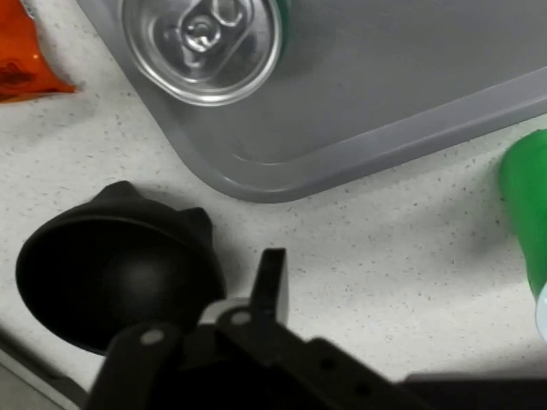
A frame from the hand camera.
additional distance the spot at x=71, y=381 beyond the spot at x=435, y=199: 5 inches
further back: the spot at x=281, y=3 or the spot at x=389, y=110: the spot at x=389, y=110
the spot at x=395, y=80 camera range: 11 inches
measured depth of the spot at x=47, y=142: 13 inches
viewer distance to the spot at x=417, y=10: 10 inches
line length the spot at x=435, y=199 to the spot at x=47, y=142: 10 inches
